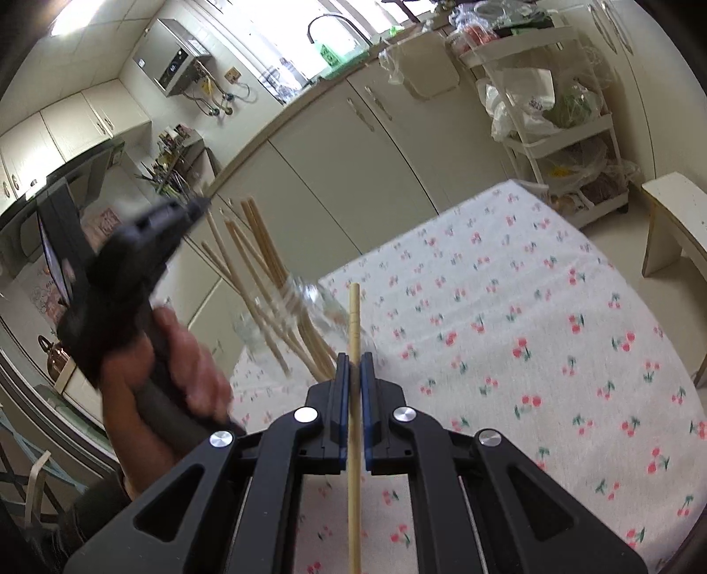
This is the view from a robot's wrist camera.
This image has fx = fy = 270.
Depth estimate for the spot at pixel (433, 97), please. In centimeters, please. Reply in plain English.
Seen from the camera, the spot at pixel (433, 97) lies at a depth of 66.2 cm.
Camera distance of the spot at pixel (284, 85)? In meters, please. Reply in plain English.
The depth of the spot at pixel (284, 85) is 1.157 m.
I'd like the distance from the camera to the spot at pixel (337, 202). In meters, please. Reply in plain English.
The spot at pixel (337, 202) is at a depth of 1.021 m.
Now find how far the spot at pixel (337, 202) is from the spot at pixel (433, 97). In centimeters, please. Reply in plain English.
Straight-line distance, the spot at pixel (433, 97) to the spot at pixel (337, 202): 54.4 cm.
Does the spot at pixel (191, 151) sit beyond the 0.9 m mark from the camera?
yes
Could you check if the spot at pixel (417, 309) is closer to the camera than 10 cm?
no
